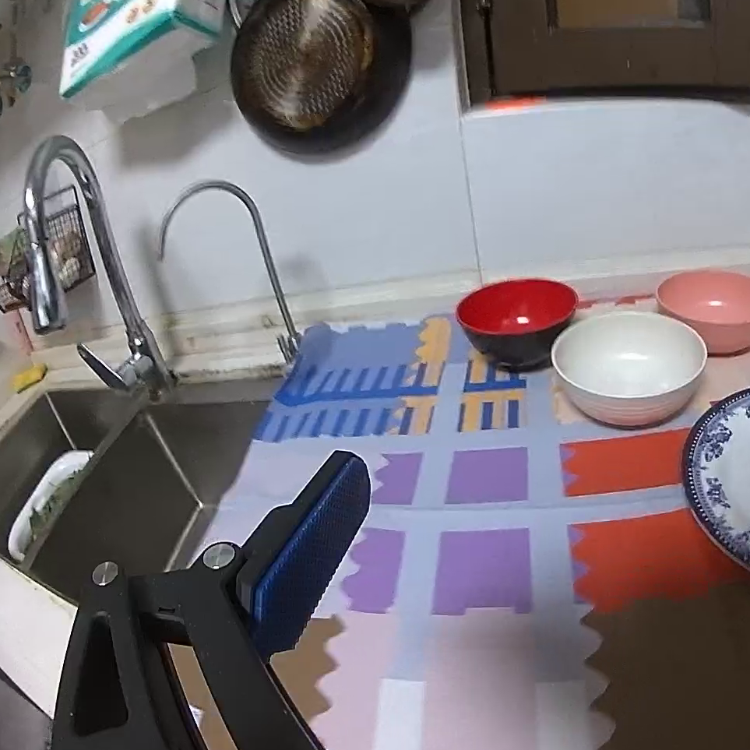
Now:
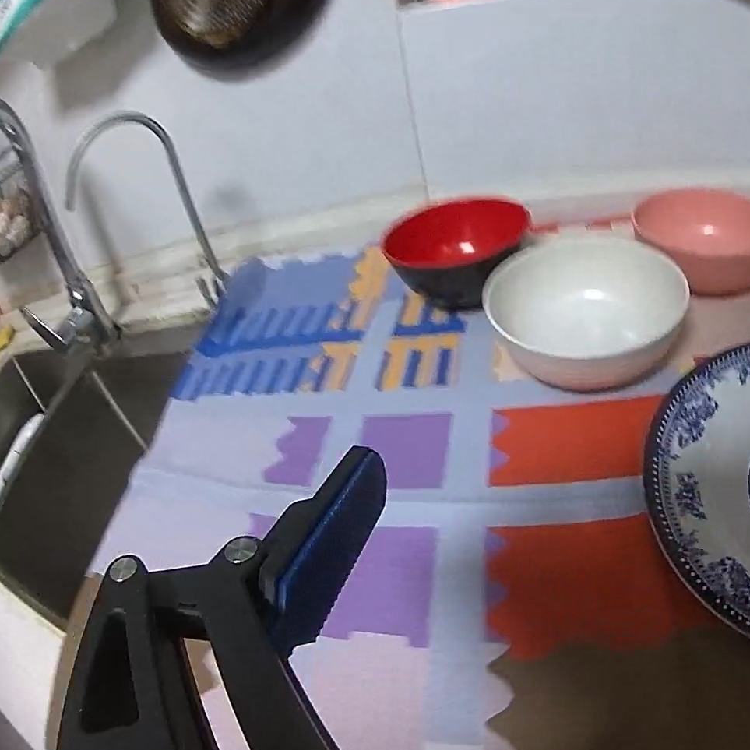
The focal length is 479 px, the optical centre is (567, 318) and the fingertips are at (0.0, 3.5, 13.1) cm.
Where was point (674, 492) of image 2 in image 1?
[706, 491]
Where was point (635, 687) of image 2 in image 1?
[692, 624]
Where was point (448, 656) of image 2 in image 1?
[547, 617]
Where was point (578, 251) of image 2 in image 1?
[616, 321]
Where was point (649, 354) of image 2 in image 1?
[677, 399]
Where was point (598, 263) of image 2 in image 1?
[632, 330]
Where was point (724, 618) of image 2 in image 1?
out of view
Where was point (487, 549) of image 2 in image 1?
[570, 540]
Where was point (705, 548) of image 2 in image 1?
[732, 525]
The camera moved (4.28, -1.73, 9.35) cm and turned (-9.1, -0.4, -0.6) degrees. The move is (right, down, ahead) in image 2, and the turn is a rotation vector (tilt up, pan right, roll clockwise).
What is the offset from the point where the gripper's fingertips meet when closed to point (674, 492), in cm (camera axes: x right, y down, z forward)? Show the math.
Same point in image 1: (706, 491)
Lens distortion: too large to triangulate
Depth by eye ≈ 22.4 cm
Right of the camera ≈ 5.4 cm
Down from the camera ≈ 8.7 cm
Offset = (right, down, depth) - fingertips = (5.4, 8.7, 22.4) - (0.0, 3.5, 13.1) = (5.4, 5.2, 9.3) cm
Between the fingers? no
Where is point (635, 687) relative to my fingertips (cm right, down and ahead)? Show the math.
Same point in image 1: (692, 624)
Lens distortion: too large to triangulate
Depth by eye ≈ 15.5 cm
Right of the camera ≈ 2.8 cm
Down from the camera ≈ 15.4 cm
Offset = (right, down, depth) - fingertips = (2.8, 15.4, 15.5) - (0.0, 3.5, 13.1) = (2.8, 11.9, 2.4) cm
Between the fingers? no
